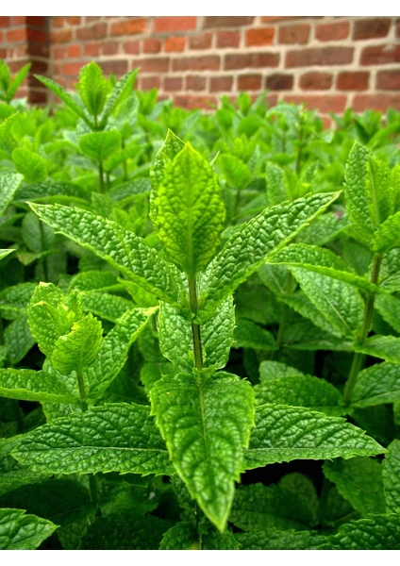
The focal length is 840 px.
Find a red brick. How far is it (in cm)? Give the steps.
Position in the image: (319, 57)
Edge pixels: (286, 59), (352, 54)
Apparent size = √((352 − 286)² + (59 − 54)²) = 66 px
Actual size ≈ 21.5 cm
Depth = focal length × actual size / apparent size = 840 × 21.5 / 66 = 273.6 cm
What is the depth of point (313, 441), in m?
0.729
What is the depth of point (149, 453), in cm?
73.6
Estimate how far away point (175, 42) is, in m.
3.026
